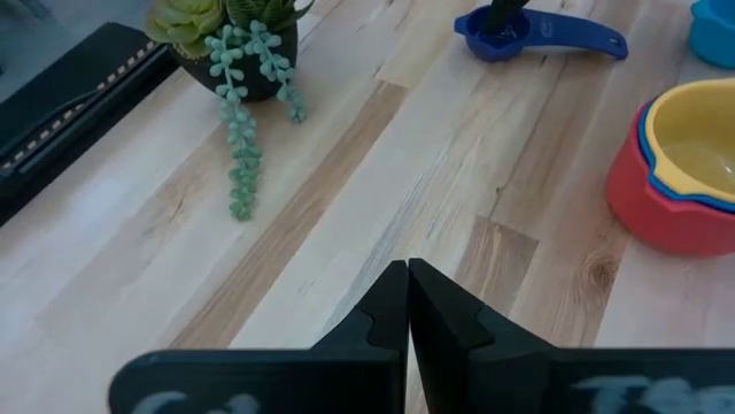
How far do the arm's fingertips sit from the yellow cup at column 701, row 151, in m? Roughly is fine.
0.22 m
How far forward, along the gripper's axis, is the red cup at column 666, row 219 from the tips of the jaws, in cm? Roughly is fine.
7 cm
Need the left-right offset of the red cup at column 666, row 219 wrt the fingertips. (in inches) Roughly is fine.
5 in to the right
